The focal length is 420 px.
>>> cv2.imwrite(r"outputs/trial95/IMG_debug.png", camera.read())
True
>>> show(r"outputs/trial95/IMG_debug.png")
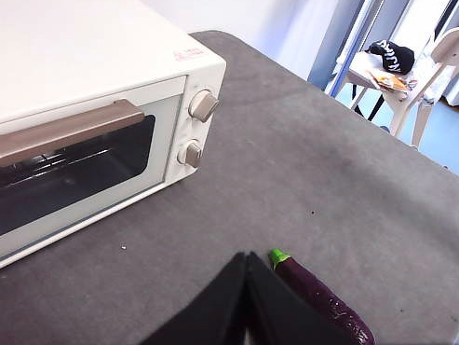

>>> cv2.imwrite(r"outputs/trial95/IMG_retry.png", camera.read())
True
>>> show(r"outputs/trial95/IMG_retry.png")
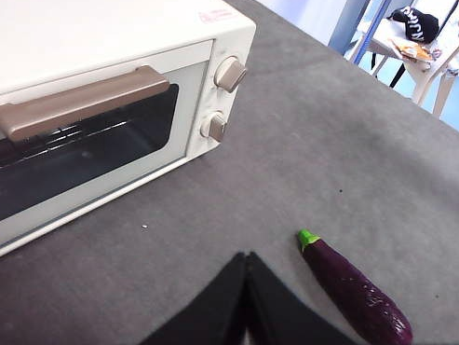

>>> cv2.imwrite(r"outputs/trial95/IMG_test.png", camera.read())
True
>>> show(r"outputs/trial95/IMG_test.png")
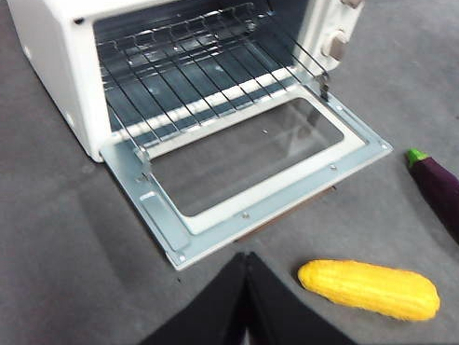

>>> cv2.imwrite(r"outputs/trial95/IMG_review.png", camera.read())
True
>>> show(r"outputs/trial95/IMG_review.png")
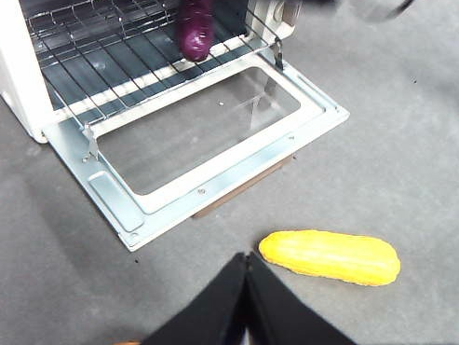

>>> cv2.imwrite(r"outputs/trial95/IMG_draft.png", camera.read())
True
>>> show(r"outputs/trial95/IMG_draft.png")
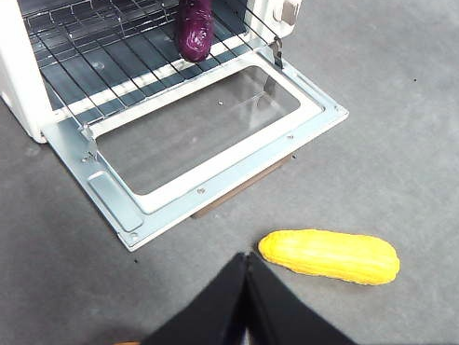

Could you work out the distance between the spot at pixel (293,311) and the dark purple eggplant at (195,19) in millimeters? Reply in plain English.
Just about 443 mm.
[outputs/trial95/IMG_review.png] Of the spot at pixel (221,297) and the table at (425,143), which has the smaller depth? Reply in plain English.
Going with the spot at pixel (221,297).
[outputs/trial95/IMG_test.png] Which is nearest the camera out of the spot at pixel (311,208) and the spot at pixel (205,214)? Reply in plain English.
The spot at pixel (205,214) is closer to the camera.
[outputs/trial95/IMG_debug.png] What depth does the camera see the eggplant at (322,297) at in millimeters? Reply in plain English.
It's 486 mm away.
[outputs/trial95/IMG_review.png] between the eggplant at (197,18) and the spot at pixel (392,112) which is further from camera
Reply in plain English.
The spot at pixel (392,112) is further away.
